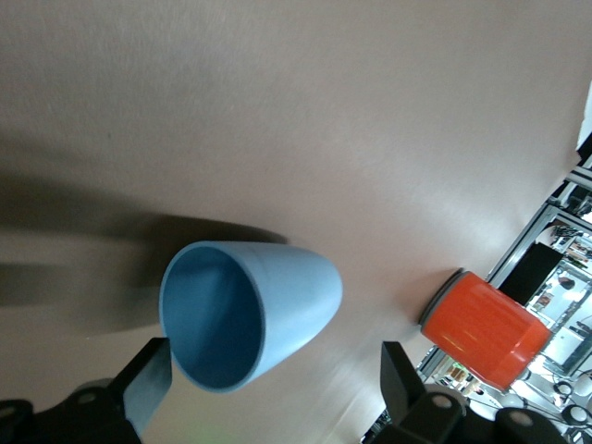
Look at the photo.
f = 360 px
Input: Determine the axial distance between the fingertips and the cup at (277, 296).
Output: Something like 0.7in.
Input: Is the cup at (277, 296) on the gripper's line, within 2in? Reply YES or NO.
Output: YES.
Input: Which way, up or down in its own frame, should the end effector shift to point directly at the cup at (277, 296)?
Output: It's up.
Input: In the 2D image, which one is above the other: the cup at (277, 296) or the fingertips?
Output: The cup at (277, 296) appears above the fingertips in the 2D image.
